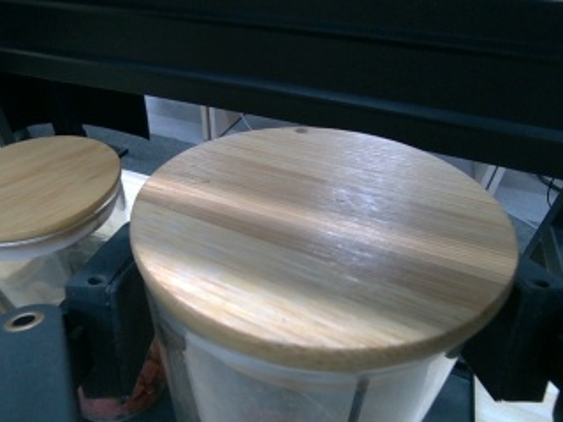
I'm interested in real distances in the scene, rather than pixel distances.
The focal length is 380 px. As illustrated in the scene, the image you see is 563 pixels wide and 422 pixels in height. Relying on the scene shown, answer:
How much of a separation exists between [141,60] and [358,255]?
196 mm

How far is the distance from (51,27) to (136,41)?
0.058 metres

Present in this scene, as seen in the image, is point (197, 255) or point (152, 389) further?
point (152, 389)

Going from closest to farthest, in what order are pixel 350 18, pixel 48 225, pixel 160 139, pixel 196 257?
pixel 196 257 → pixel 48 225 → pixel 350 18 → pixel 160 139

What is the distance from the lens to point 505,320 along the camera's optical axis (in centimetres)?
7.4

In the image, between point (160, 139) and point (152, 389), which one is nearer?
point (152, 389)

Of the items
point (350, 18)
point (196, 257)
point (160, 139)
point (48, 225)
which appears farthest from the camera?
point (160, 139)

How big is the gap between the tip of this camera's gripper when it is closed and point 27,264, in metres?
0.100

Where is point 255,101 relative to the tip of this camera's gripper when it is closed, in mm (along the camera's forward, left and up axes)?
(89, 16, 67)

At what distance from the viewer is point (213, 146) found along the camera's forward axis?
8.9cm

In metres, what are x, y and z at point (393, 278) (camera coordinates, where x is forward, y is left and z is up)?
(0.059, -0.017, -0.010)

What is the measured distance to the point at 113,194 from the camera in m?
0.149

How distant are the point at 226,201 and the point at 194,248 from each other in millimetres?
14

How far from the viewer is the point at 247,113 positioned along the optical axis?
20.9 cm

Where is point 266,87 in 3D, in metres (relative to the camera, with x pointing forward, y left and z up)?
(0.194, 0.008, 0.063)

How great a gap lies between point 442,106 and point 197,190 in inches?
5.38

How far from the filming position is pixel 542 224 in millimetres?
195

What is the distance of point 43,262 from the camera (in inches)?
5.40

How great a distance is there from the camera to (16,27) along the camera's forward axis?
222 millimetres

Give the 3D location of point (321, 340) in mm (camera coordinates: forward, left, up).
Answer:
(51, -5, -17)

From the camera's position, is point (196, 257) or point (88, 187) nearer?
point (196, 257)

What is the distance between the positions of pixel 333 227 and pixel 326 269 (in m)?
0.010

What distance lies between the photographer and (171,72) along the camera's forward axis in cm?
20.7

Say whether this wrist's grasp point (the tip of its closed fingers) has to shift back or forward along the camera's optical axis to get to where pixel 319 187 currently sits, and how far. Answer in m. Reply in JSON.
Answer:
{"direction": "back", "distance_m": 0.035}

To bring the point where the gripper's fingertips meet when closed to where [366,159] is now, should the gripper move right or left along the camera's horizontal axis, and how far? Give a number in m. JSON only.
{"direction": "right", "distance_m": 0.017}

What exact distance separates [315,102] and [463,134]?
0.225ft

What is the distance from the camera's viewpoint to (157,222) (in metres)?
0.067
